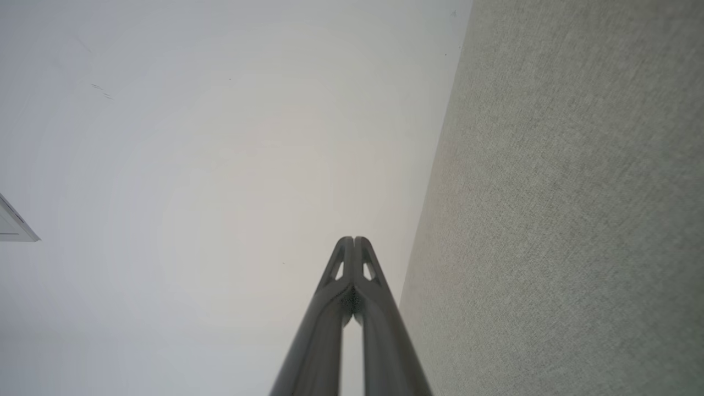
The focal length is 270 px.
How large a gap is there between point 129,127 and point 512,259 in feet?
2.200

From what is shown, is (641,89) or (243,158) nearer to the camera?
(641,89)

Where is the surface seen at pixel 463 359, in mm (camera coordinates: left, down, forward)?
(-114, 164, 271)

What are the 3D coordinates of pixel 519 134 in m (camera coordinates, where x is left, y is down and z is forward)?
(-0.120, -0.045, 0.191)

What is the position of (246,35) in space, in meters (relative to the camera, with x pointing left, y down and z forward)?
(0.182, -0.285, 0.469)

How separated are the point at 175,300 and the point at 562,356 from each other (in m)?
0.829

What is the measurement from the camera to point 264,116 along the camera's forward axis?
21.10 inches

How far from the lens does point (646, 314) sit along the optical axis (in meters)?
0.110

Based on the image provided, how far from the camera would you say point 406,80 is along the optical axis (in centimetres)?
50.4

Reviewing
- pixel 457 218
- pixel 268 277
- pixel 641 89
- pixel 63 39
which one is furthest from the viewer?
pixel 268 277

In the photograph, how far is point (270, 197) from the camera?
59.8 cm

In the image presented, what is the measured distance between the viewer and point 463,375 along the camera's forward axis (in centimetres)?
27.2

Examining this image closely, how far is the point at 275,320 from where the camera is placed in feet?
2.505

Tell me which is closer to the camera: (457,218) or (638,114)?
(638,114)

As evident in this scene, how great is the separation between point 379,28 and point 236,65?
26.6cm

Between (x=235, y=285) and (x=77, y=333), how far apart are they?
485 millimetres

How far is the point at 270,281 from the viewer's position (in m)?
0.704

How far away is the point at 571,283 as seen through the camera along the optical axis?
0.148 metres

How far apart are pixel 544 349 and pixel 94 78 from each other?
0.746 m

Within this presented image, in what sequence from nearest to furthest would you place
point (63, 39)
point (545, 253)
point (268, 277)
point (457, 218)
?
point (545, 253) < point (457, 218) < point (63, 39) < point (268, 277)

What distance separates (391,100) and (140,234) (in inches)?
25.17

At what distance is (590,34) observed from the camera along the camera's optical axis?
0.436 ft

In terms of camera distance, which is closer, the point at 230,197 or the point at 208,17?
the point at 208,17
